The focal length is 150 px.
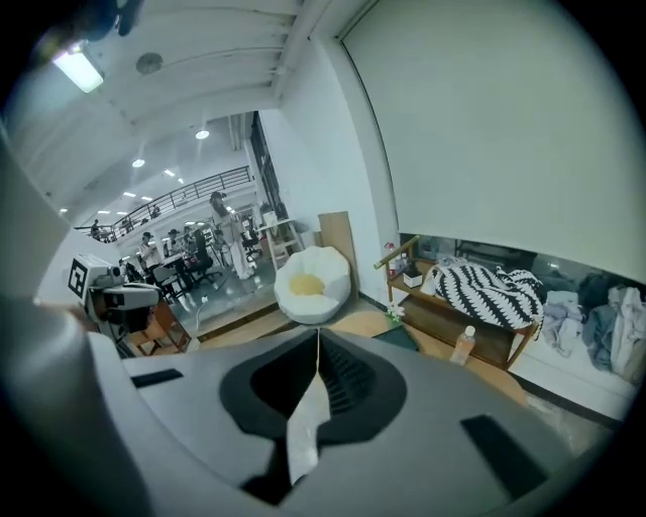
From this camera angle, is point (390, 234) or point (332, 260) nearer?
point (390, 234)

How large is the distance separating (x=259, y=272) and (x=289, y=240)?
3.353ft

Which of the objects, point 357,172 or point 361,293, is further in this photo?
point 361,293

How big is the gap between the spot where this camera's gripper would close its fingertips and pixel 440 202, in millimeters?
1099

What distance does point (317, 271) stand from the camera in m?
1.803

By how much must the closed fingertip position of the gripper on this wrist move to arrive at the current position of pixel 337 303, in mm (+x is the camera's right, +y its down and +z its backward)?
(165, 392, -1269)

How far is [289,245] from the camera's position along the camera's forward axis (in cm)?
240.3

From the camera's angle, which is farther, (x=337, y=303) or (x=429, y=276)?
(x=337, y=303)

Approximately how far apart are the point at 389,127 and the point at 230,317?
2.464 m

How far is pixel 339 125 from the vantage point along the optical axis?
973 mm

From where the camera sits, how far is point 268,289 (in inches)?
82.38

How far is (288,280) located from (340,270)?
25.12 inches

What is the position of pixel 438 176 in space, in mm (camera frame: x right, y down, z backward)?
(718, -483, -732)

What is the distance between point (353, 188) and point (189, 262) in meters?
3.690

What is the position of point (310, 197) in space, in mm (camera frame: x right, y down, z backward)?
(-136, -776, -1960)

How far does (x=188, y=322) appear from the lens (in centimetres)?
166.4

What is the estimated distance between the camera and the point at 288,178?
240.6cm

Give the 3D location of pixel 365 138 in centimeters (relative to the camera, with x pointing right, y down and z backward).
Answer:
(32.5, -83.8, -91.6)

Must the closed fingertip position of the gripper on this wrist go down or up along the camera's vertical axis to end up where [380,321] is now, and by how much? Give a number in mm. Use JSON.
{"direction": "down", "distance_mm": 320}

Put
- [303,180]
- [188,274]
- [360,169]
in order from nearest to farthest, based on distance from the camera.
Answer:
[360,169]
[303,180]
[188,274]

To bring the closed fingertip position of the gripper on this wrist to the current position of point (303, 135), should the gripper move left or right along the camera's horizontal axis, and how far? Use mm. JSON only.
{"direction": "left", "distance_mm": 190}

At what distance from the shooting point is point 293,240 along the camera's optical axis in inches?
86.74

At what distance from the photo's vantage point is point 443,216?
2.656ft

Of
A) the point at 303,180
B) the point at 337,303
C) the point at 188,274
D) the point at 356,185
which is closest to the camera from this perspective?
the point at 356,185

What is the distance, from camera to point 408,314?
0.792 m

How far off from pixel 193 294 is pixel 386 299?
340.4cm

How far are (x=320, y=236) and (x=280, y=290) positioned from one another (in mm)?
897
